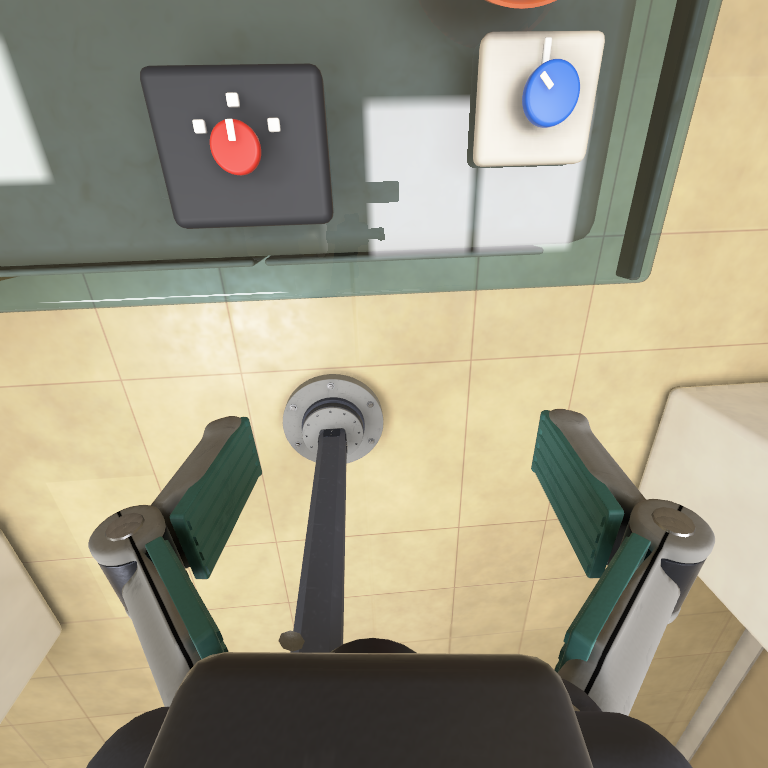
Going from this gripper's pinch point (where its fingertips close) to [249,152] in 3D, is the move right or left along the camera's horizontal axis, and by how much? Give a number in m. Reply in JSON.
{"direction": "left", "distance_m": 0.137}

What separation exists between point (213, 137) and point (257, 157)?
0.140ft

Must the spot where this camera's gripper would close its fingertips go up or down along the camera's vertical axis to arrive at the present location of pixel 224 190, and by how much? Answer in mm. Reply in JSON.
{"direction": "up", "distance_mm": 231}

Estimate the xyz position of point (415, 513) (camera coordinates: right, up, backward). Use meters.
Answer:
(0.136, -0.557, -1.668)

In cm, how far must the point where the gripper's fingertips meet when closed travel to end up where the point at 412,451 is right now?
141.7

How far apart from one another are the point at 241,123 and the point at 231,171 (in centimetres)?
4.4

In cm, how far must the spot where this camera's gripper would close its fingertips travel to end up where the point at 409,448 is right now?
140.6

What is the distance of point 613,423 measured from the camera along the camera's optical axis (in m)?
1.54

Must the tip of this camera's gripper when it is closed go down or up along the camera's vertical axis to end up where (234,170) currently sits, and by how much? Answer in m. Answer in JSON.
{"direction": "up", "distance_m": 0.235}

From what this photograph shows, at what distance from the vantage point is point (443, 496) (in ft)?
5.38

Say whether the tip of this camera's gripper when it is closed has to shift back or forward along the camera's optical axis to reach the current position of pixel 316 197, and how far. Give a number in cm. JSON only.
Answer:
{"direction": "forward", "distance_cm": 29.8}

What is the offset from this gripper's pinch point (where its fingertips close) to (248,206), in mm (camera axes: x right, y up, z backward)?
(-154, 217, -296)

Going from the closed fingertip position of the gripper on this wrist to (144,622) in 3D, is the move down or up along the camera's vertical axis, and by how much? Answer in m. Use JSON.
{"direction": "down", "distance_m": 0.028}

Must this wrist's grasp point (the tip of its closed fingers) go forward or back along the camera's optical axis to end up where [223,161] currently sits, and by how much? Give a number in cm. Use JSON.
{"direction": "forward", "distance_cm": 25.1}

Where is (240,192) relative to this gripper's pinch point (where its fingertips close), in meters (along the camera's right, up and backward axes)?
(-0.161, 0.230, -0.290)

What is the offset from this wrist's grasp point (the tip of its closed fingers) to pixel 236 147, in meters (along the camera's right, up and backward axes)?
(-0.149, 0.253, -0.247)

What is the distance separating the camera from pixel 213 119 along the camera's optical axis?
1.296ft

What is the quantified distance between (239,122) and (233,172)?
4.4 cm

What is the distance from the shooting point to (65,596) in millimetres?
1723

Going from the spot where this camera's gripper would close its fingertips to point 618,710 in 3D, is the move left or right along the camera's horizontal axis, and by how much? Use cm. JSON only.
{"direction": "right", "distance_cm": 3.4}
